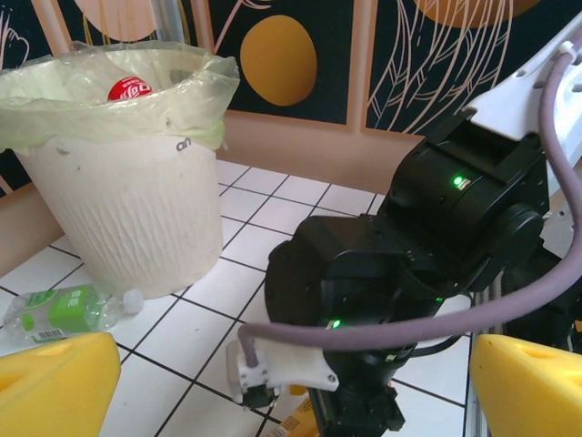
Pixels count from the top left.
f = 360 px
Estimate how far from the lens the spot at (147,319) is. ~50.9 cm
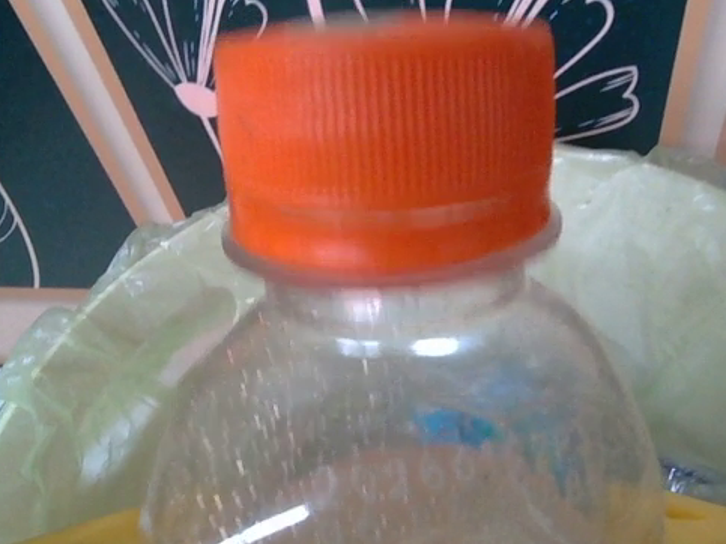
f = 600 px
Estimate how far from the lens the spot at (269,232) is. ~7.7 cm
